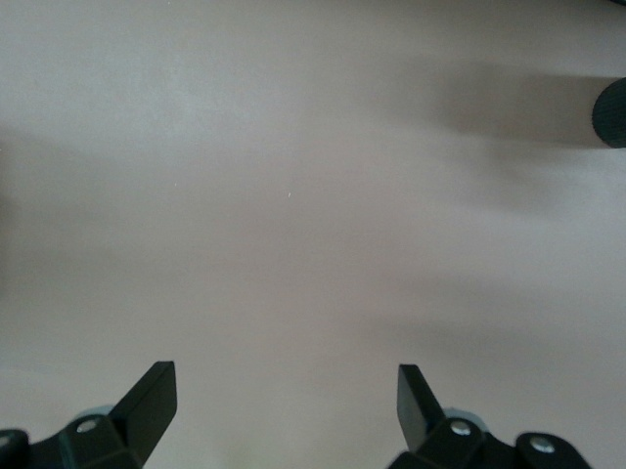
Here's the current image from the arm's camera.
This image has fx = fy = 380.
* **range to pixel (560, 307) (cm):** 57
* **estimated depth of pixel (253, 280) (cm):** 59
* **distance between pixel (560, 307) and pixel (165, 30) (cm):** 71
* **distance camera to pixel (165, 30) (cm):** 53
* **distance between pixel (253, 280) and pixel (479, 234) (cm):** 35
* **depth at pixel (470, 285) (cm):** 57
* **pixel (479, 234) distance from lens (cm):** 56
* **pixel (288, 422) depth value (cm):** 62
